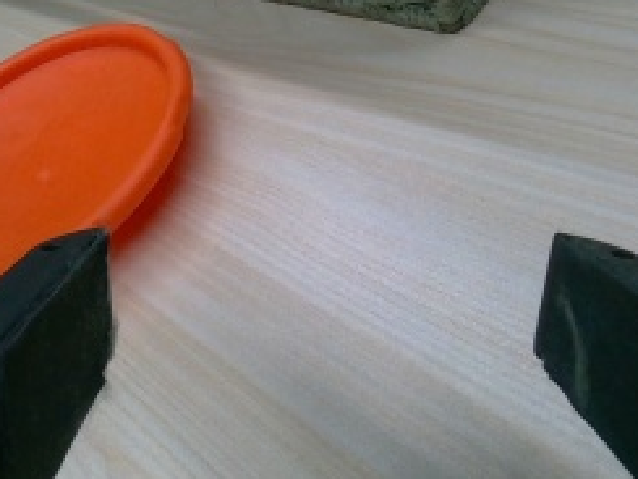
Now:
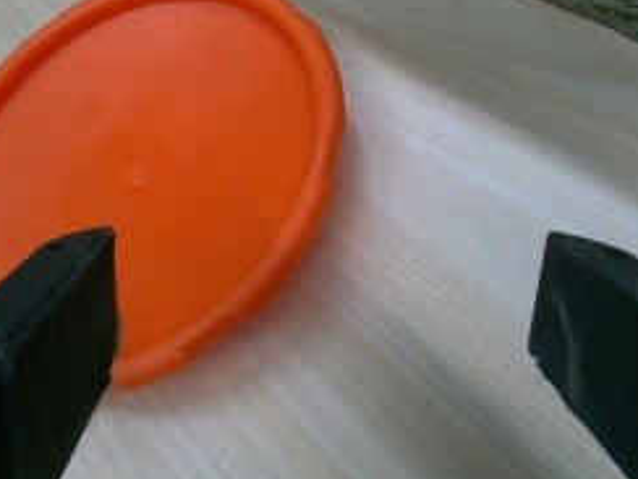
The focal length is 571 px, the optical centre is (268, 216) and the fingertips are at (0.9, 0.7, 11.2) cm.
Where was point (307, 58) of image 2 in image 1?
[166, 62]
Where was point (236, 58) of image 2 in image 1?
[119, 80]
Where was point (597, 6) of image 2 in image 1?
[371, 6]
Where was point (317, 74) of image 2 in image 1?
[172, 68]
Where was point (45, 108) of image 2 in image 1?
out of view
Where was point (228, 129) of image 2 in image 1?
[114, 127]
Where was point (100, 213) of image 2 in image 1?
[14, 206]
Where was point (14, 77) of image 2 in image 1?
out of view
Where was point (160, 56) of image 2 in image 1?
[63, 91]
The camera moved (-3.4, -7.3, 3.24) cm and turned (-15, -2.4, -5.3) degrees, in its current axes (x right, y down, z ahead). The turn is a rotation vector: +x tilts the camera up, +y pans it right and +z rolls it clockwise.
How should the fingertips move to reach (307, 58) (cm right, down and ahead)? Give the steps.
Match in image 1: (166, 62)
Lens distortion: small
With the camera's turn undone = (166, 62) rotated by (15, 2.4, 5.3) degrees = (204, -122)
Parallax in y = -122 - 58 = -180 px
Pixels from centre = -122 - 216 = -338 px
Depth = (focal length · move down - pixels from centre · move ahead) / parallax = (571 · (-7.3) - (-338) · 3.24) / (-180) = (-4168.3 - (-1095.12)) / (-180) = -3073.18 / (-180) = 17.1 cm
Right of the camera = (x - centre x) · depth / focal length = (307 - 268) · 17.1 / 571 = 1.2 cm
Down from the camera = (y - centre y) · depth / focal length = (58 - 216) · 17.1 / 571 = -4.7 cm
From the fingertips = (right, down, depth) - fingertips = (1.2, -4.7, 17.1) - (0.9, 0.7, 11.2) = (0.3, -5.4, 5.9) cm
Between the fingers? no
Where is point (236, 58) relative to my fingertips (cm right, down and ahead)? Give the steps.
Match in image 1: (119, 80)
Lens distortion: small
With the camera's turn undone = (119, 80) rotated by (15, 2.4, 5.3) degrees = (152, -104)
Parallax in y = -104 - 58 = -162 px
Pixels from centre = -104 - 216 = -320 px
Depth = (focal length · move down - pixels from centre · move ahead) / parallax = (571 · (-7.3) - (-320) · 3.24) / (-162) = (-4168.3 - (-1036.8)) / (-162) = -3131.5 / (-162) = 19.3 cm
Right of the camera = (x - centre x) · depth / focal length = (236 - 268) · 19.3 / 571 = -1.1 cm
Down from the camera = (y - centre y) · depth / focal length = (58 - 216) · 19.3 / 571 = -5.3 cm
From the fingertips = (right, down, depth) - fingertips = (-1.1, -5.3, 19.3) - (0.9, 0.7, 11.2) = (-2.0, -6.0, 8.1) cm
Between the fingers? no
